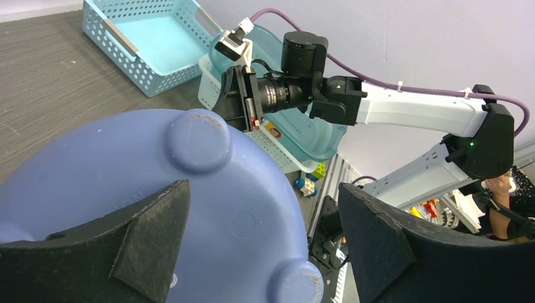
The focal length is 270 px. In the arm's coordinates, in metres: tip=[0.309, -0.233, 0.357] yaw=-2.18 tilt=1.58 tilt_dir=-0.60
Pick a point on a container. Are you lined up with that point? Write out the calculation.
Container: at (140, 149)
Going straight down, the gripper lands at: (245, 200)
Offset right in the image ~ -0.063 m
Offset up in the image ~ 0.011 m
Image right, in the arm's axes = (cos(yaw), sin(yaw)) = (cos(-2.18), sin(-2.18)) = (-0.572, -0.820)
Image up, in the arm's axes = (-sin(yaw), cos(yaw)) = (0.820, -0.572)
Move = offset right * image right + offset up * image up = -0.063 * (-0.572, -0.820) + 0.011 * (0.820, -0.572) = (0.045, 0.045) m
Target = tip + move = (0.309, -0.233) + (0.045, 0.045) = (0.354, -0.188) m
Length of the move = sqrt(0.045**2 + 0.045**2) = 0.064 m
Lined up (within 0.02 m)? 0.064 >= 0.02, so no
